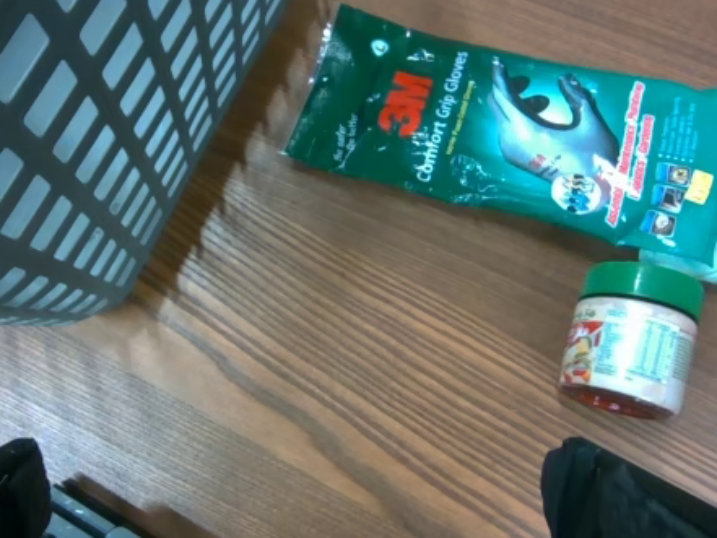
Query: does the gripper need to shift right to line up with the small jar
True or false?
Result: true
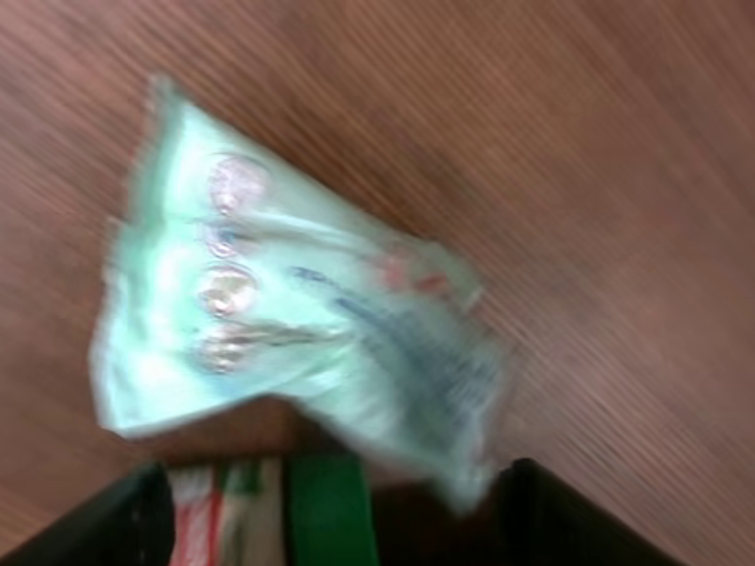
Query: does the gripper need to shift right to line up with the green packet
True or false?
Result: false
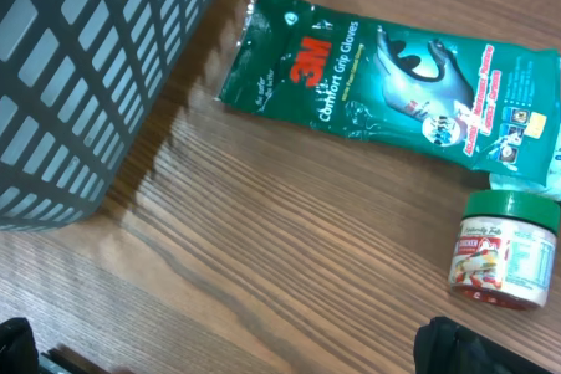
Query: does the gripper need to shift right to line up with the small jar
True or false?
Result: true
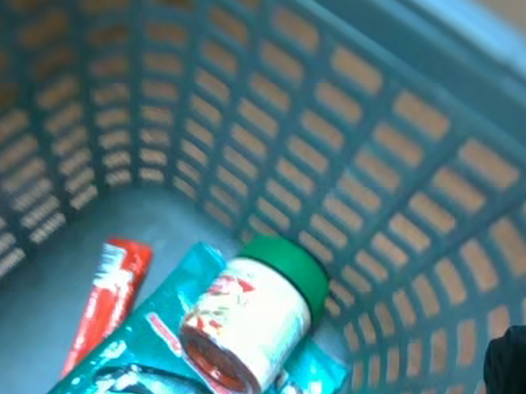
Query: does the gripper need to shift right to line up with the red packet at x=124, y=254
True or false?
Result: false
